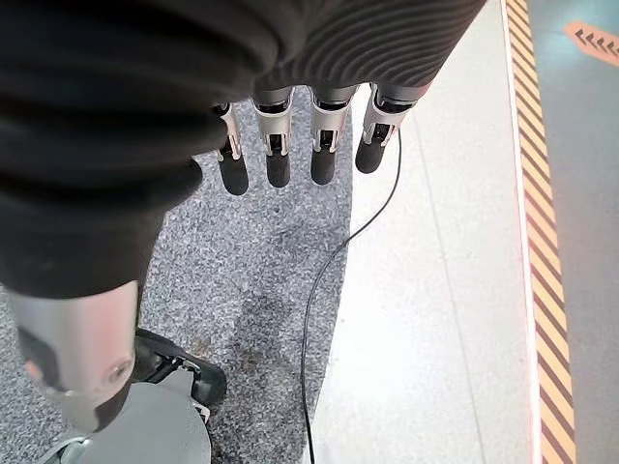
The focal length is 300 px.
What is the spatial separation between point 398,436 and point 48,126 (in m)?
0.619

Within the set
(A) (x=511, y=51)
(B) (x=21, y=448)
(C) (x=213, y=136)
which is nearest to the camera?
(C) (x=213, y=136)

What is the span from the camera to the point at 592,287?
2.275 ft

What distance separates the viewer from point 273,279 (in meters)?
0.555

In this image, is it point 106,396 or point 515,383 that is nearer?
point 106,396

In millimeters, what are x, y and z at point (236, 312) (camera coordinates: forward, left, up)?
(525, 103, -107)

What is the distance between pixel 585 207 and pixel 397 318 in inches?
24.05

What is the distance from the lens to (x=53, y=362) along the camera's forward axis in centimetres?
7.2

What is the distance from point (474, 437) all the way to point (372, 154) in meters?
0.604

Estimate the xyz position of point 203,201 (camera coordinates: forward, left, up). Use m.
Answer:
(0.565, 0.172, 0.090)

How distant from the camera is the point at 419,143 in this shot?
28.95 inches

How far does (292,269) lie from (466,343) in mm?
366

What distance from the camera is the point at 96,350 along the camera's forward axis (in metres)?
0.075

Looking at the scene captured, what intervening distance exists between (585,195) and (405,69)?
99.3cm

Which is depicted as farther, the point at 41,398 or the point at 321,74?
the point at 41,398

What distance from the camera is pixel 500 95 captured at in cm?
85.2

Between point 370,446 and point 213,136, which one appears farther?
point 370,446

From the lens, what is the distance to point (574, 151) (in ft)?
2.720

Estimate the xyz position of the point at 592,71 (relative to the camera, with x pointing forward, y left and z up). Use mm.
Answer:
(960, -945, 576)

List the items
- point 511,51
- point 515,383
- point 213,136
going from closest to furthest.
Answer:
point 213,136
point 515,383
point 511,51

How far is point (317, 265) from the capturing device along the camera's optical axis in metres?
0.582

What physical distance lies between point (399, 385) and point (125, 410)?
0.457 metres

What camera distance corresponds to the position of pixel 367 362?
0.550 m
